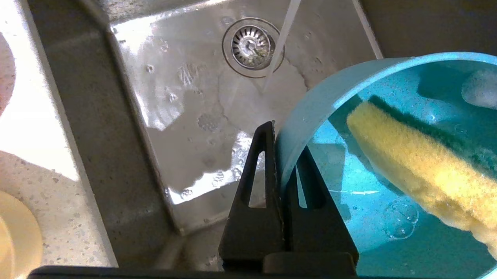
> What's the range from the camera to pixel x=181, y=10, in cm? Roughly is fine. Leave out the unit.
46
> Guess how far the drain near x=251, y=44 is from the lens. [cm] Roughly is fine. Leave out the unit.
48
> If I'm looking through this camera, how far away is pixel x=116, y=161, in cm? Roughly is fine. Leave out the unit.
30
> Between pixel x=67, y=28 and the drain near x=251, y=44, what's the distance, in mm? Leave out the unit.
288
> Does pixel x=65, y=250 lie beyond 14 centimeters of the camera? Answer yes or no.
Yes
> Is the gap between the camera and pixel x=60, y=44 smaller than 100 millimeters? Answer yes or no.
No
